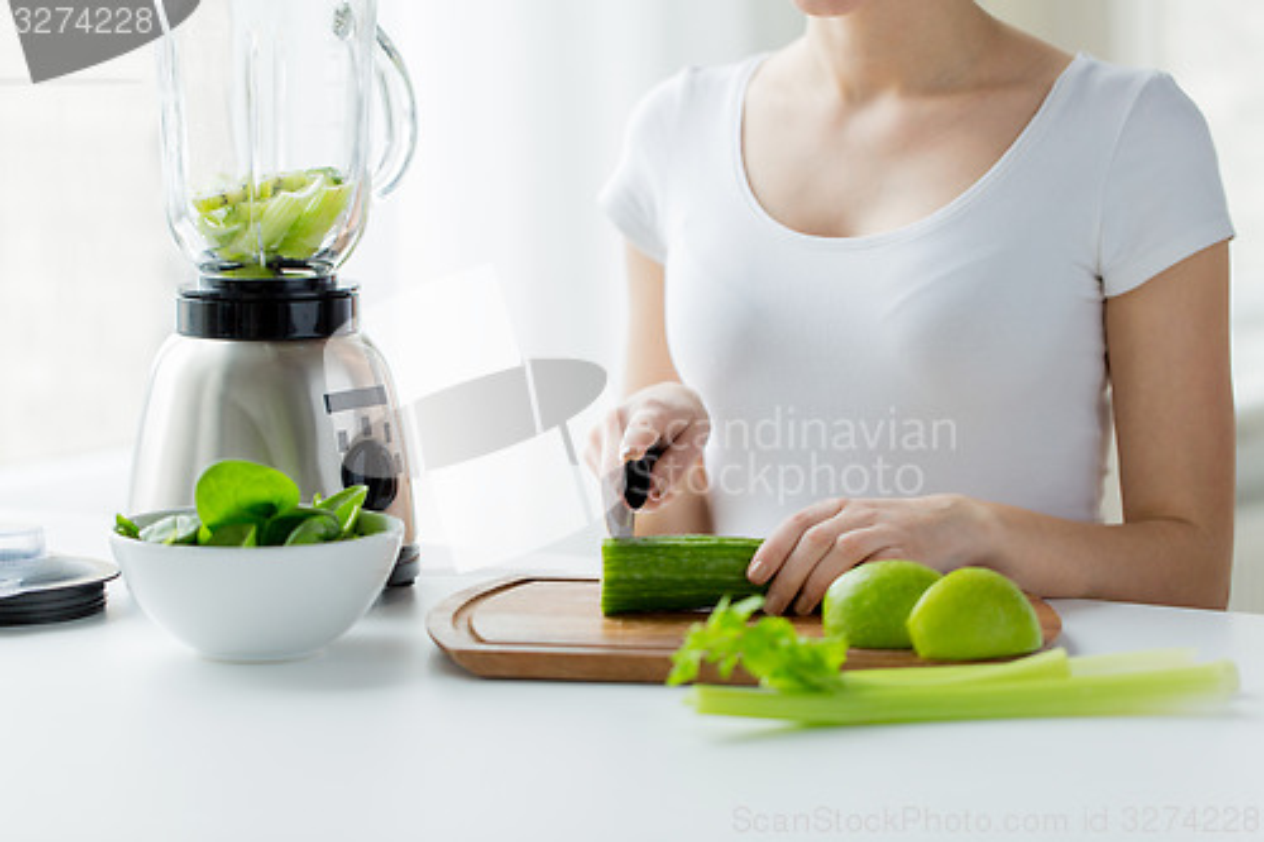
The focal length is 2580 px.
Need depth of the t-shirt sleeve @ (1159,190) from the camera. Somewhere near 183.2 cm.
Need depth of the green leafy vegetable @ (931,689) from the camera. Somewhere near 136.5 cm.
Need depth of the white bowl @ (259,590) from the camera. Somewhere near 145.9 cm.
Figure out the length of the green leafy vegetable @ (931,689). Roughly 29.7 cm.
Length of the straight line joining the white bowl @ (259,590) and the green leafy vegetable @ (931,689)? It comes to 38.5 cm.
